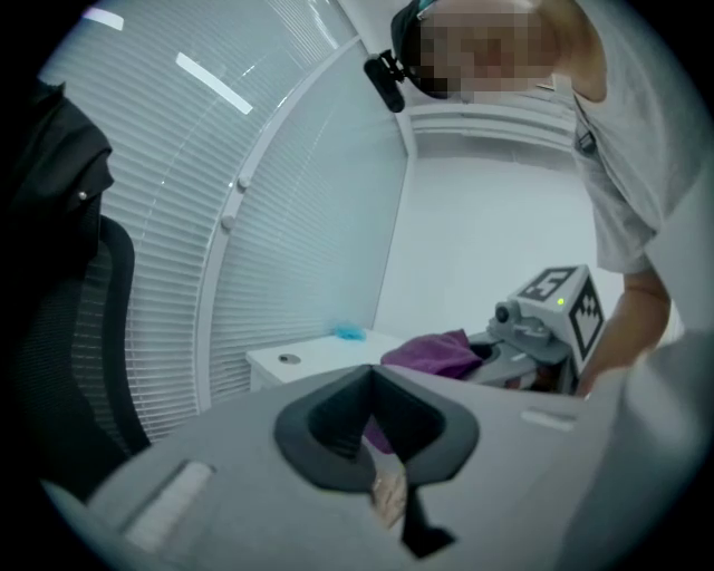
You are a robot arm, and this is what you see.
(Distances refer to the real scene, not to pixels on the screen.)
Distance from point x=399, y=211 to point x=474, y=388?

Approx. 1.583 meters.

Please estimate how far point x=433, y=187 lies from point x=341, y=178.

Approx. 1.185 meters.

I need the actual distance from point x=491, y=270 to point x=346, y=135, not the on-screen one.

Approx. 1.350 meters.

